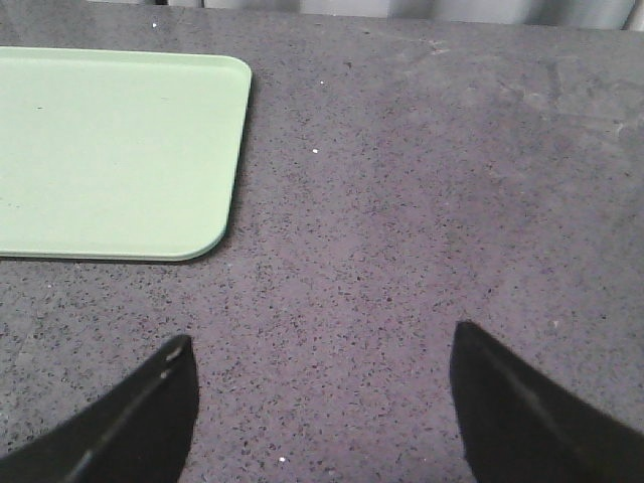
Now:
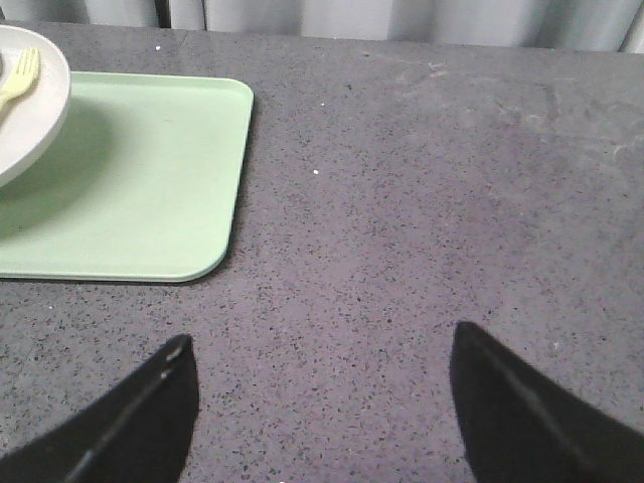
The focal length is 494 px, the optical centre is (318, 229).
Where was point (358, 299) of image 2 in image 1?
[358, 278]
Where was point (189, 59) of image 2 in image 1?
[186, 36]
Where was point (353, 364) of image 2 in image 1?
[353, 342]
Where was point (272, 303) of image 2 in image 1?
[271, 282]
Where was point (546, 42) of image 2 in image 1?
[549, 19]
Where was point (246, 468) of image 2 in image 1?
[246, 443]
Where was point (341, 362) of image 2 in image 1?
[341, 340]
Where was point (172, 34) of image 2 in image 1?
[169, 11]
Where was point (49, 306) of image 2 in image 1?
[48, 284]
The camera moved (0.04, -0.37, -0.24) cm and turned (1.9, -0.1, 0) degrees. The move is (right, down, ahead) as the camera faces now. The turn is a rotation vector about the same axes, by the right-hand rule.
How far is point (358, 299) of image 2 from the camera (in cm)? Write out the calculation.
Same point in image 1: (358, 278)
Lens distortion: small
Corrected for the turn = (358, 278) rotated by (-1.9, 0.1, 0) degrees = (359, 295)
Parallax in y = 295 - 299 = -4 px, too small to triangulate
Estimated depth: about 36.0 cm
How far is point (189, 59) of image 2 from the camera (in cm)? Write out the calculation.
Same point in image 1: (186, 36)
Lens distortion: small
Corrected for the turn = (186, 36) rotated by (-1.9, 0.1, 0) degrees = (189, 55)
Parallax in y = 55 - 59 = -4 px, too small to triangulate
Estimated depth: about 57.9 cm
